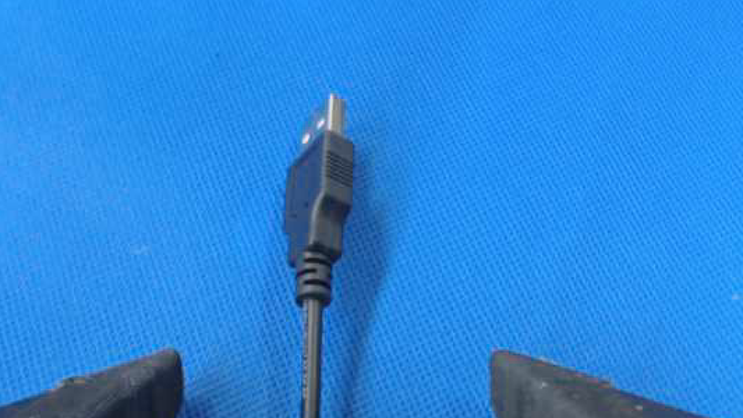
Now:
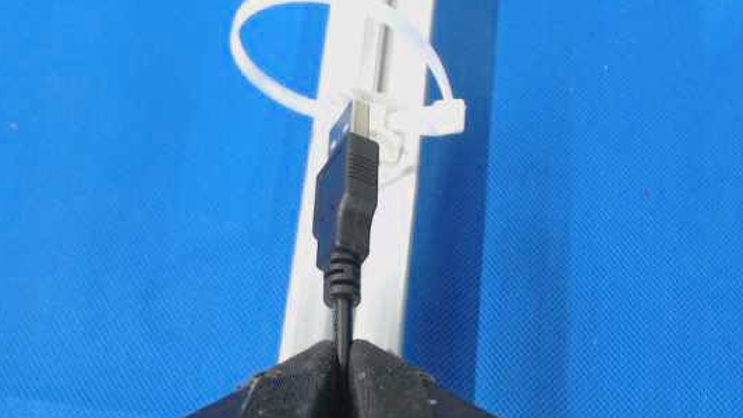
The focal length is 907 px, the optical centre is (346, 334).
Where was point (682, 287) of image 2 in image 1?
out of view
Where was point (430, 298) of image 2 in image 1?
out of view
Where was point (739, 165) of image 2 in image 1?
out of view
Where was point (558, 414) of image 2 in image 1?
out of view
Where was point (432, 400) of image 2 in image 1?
on the gripper
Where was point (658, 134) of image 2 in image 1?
out of view
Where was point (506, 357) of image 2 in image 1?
out of view
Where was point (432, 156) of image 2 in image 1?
out of view
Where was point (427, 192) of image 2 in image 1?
out of view
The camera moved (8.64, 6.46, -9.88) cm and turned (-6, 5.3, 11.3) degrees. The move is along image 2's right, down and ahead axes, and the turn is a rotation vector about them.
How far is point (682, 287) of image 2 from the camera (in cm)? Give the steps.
In image 1: out of view, so can't triangulate
Depth by eye ≈ 26.1 cm
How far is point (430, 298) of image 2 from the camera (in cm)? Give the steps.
In image 1: out of view, so can't triangulate
Depth by eye ≈ 25.5 cm
